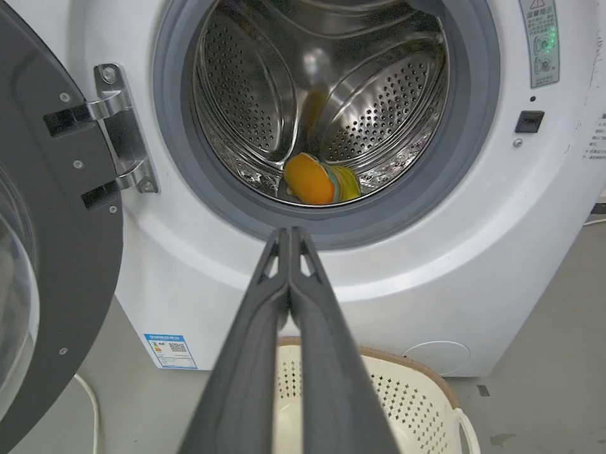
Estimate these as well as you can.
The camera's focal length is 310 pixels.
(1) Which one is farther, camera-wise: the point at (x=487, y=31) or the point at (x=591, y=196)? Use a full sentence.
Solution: Depth comparison of the point at (x=487, y=31) and the point at (x=591, y=196): the farther is the point at (x=591, y=196).
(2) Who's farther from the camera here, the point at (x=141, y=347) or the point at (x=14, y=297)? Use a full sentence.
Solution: Measured from the camera, the farther of the point at (x=141, y=347) and the point at (x=14, y=297) is the point at (x=141, y=347).
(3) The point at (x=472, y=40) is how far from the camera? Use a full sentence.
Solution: The depth of the point at (x=472, y=40) is 0.258 m.
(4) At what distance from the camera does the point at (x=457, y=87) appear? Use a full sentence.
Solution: From the viewpoint of this photo, the point at (x=457, y=87) is 0.304 m away.
